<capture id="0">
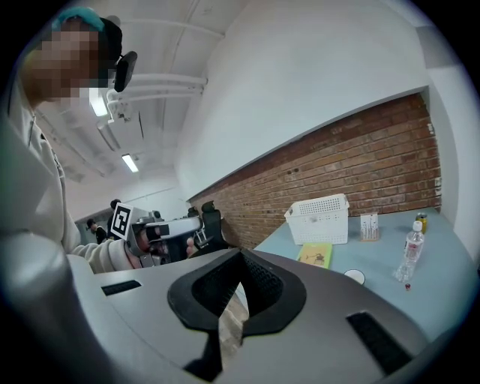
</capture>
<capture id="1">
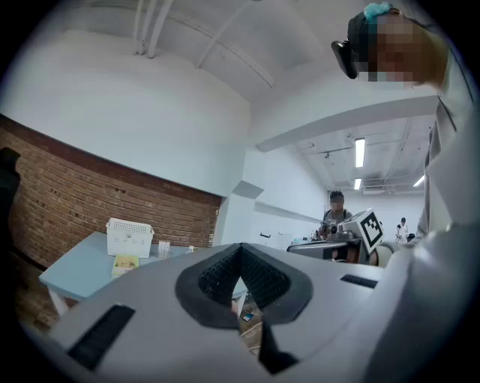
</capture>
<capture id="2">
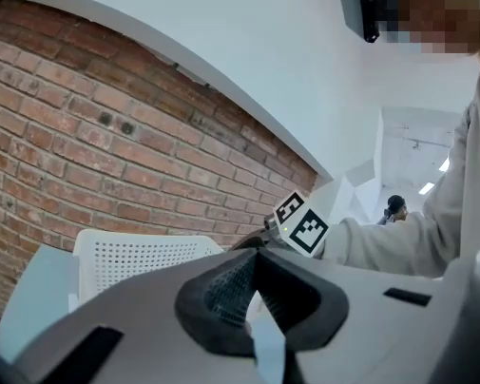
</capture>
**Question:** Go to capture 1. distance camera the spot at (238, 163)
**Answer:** 1.33 metres

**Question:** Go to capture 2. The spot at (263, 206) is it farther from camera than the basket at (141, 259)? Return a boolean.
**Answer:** true

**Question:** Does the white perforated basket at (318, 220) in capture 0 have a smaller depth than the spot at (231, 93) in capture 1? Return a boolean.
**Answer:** true

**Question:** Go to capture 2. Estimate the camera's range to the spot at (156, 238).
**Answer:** 0.35 metres

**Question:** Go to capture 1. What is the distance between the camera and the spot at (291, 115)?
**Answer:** 1.08 metres

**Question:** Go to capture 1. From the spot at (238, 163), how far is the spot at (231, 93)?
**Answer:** 1.26 metres

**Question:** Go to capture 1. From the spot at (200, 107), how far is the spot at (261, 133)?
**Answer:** 0.84 metres

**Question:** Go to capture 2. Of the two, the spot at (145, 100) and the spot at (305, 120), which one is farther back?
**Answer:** the spot at (305, 120)

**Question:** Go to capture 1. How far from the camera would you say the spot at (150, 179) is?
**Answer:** 0.96 metres

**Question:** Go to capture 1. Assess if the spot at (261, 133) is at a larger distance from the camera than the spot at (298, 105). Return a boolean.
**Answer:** true

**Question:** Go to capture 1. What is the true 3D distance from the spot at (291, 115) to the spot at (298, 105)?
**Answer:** 0.16 metres

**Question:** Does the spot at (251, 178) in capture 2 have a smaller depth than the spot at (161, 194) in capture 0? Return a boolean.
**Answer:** true

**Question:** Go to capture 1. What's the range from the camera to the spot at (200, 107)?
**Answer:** 1.15 metres

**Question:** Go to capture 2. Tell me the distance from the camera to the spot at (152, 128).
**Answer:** 0.37 metres

